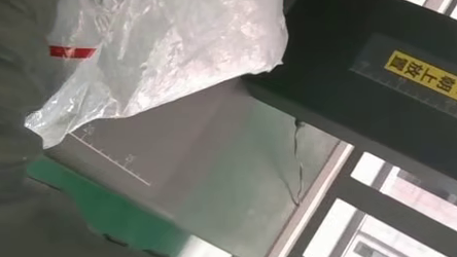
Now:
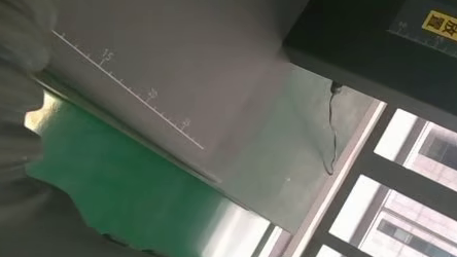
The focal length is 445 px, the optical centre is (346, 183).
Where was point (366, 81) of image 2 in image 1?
[328, 121]
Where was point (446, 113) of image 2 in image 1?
[407, 158]
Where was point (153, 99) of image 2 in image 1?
[91, 136]
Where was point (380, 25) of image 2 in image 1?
[343, 63]
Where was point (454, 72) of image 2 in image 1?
[416, 116]
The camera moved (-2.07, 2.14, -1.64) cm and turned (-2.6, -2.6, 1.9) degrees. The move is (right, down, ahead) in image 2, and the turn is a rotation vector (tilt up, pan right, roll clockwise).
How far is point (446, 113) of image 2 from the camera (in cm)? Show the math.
Match in image 1: (407, 158)
Lens distortion: small
Corrected for the turn = (407, 158) rotated by (2.6, 2.6, -1.9) degrees = (427, 135)
Disparity in y = 135 - 113 = 22 px
Pixels from centre = 135 - 183 = -48 px
Depth = (focal length × move down - pixels from centre × move ahead) / disparity = (445 × 2.14 - (-48) × (-1.64)) / 22 = (952.3 - 78.72) / 22 = 873.58 / 22 = 39.7 cm
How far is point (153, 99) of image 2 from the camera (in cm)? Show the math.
Match in image 1: (91, 136)
Lens distortion: small
Corrected for the turn = (91, 136) rotated by (2.6, 2.6, -1.9) degrees = (114, 125)
Disparity in x = 114 - 153 = -39 px
Pixels from centre = 114 - 346 = -232 px
Depth = (focal length × move right - pixels from centre × move ahead) / disparity = (445 × (-2.07) - (-232) × (-1.64)) / (-39) = (-921.15 - 380.48) / (-39) = -1301.63 / (-39) = 33.4 cm
